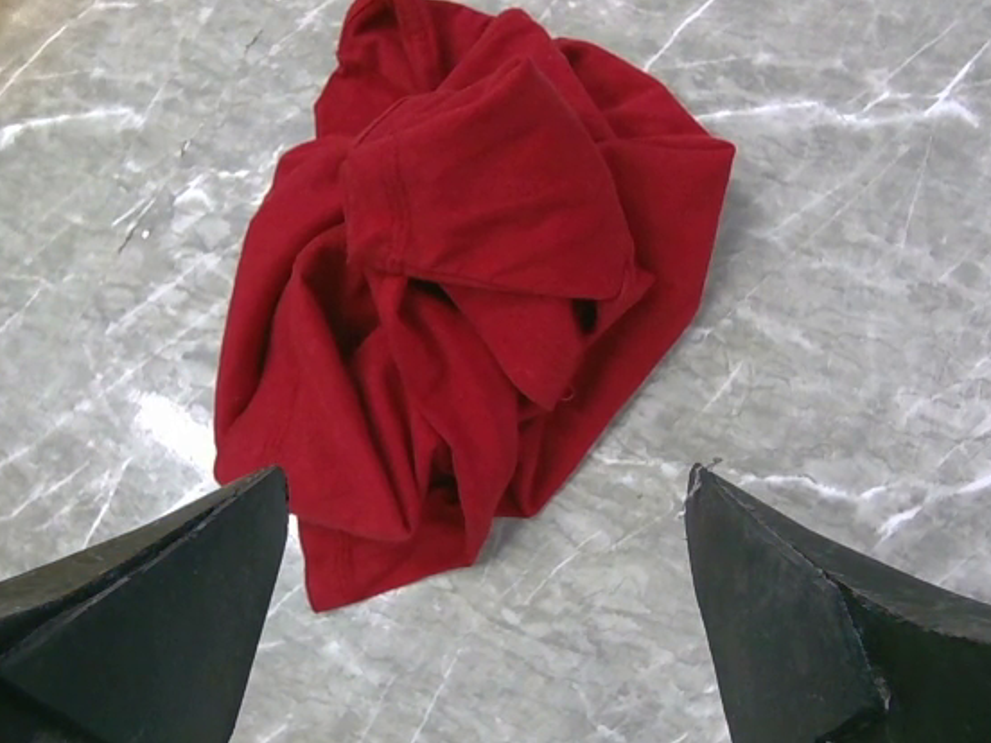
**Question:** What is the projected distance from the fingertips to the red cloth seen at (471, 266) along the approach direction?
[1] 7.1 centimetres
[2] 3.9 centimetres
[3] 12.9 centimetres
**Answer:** [3]

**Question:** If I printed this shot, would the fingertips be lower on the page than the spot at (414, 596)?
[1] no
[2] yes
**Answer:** [1]

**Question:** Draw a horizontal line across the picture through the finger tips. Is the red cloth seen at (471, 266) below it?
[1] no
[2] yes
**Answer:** [1]

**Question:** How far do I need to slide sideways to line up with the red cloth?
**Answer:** left: 1.0 centimetres

